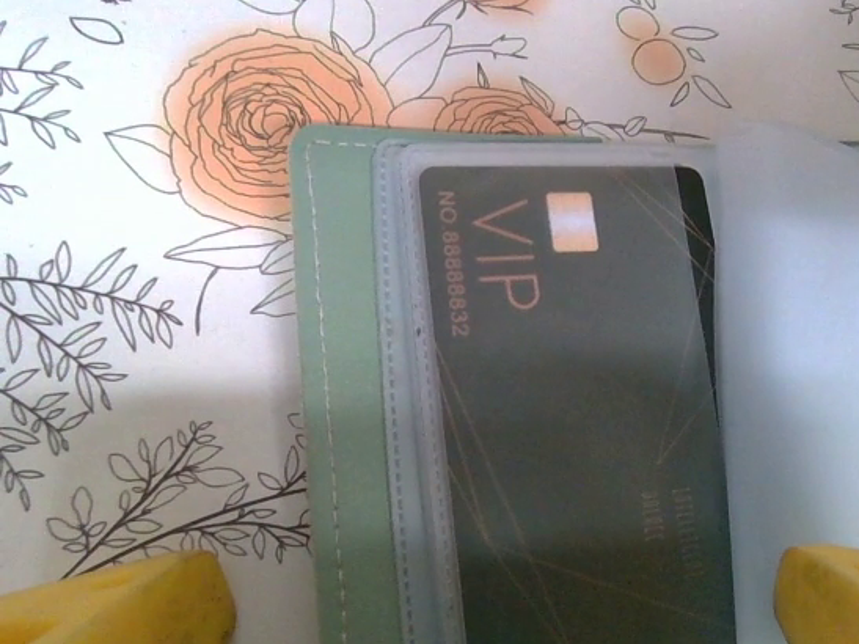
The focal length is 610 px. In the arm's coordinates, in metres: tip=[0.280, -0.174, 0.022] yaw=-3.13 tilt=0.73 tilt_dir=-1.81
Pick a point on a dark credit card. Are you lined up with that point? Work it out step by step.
Dark credit card: at (573, 440)
Going straight down, the gripper lands at: (519, 570)
Error right in the picture ≈ 0.009 m
Error up in the picture ≈ 0.020 m
Picture right, in the arm's axes = (cos(yaw), sin(yaw)) = (cos(-3.13), sin(-3.13)) = (-1.000, -0.012)
Picture up, in the arm's axes = (-sin(yaw), cos(yaw)) = (0.012, -1.000)
Move = error right × picture right + error up × picture up = 0.009 × (-1.000, -0.012) + 0.020 × (0.012, -1.000) = (-0.009, -0.020) m
Target = tip + move = (0.280, -0.174) + (-0.009, -0.020) = (0.271, -0.194) m
Length of the move = √((-0.009)² + (-0.020)²) = 0.022 m
Lined up (within 0.02 m)? 0.022 ≥ 0.02, so no
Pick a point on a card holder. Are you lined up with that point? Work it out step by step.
Card holder: at (338, 440)
Going straight down, the gripper lands at: (519, 570)
Error right in the picture ≈ -0.028 m
Error up in the picture ≈ 0.020 m
Picture right, in the arm's axes = (cos(yaw), sin(yaw)) = (cos(-3.13), sin(-3.13)) = (-1.000, -0.012)
Picture up, in the arm's axes = (-sin(yaw), cos(yaw)) = (0.012, -1.000)
Move = error right × picture right + error up × picture up = -0.028 × (-1.000, -0.012) + 0.020 × (0.012, -1.000) = (0.028, -0.020) m
Target = tip + move = (0.280, -0.174) + (0.028, -0.020) = (0.308, -0.194) m
Length of the move = √(0.028² + (-0.020)²) = 0.034 m
Lined up (within 0.02 m)? 0.034 ≥ 0.02, so no
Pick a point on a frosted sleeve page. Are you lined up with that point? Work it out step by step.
Frosted sleeve page: at (856, 393)
Going straight down, the gripper lands at: (519, 570)
Error right in the picture ≈ 0.058 m
Error up in the picture ≈ 0.027 m
Picture right, in the arm's axes = (cos(yaw), sin(yaw)) = (cos(-3.13), sin(-3.13)) = (-1.000, -0.012)
Picture up, in the arm's axes = (-sin(yaw), cos(yaw)) = (0.012, -1.000)
Move = error right × picture right + error up × picture up = 0.058 × (-1.000, -0.012) + 0.027 × (0.012, -1.000) = (-0.058, -0.028) m
Target = tip + move = (0.280, -0.174) + (-0.058, -0.028) = (0.222, -0.202) m
Length of the move = √((-0.058)² + (-0.028)²) = 0.064 m
Lined up (within 0.02 m)? 0.064 ≥ 0.02, so no
